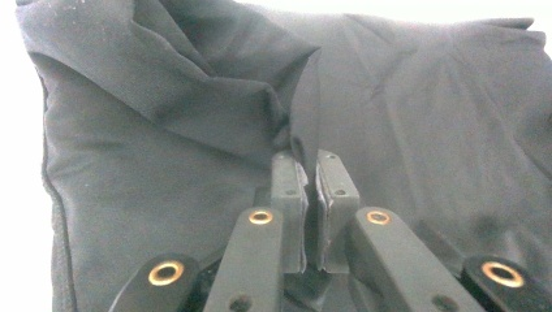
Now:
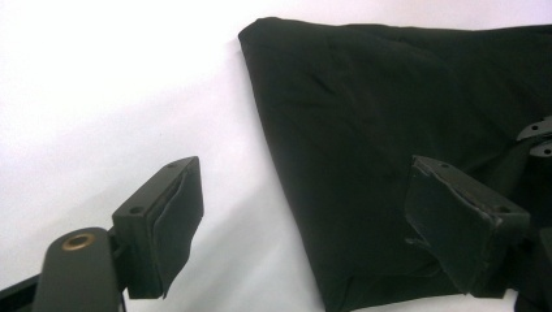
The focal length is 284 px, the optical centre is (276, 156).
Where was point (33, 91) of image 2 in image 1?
out of view
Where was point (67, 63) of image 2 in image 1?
out of view
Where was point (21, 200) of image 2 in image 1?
out of view
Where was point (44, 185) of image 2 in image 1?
out of view
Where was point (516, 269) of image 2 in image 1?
on the gripper
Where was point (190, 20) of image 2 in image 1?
out of view
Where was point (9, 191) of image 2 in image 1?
out of view
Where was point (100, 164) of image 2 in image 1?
out of view
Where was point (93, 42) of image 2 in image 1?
out of view
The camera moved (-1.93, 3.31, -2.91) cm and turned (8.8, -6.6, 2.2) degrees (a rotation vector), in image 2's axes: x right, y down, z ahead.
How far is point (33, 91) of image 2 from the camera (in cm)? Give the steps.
In image 1: out of view, so can't triangulate
Depth by eye ≈ 15.9 cm
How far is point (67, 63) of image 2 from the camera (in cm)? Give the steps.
In image 1: out of view, so can't triangulate
Depth by eye ≈ 17.4 cm
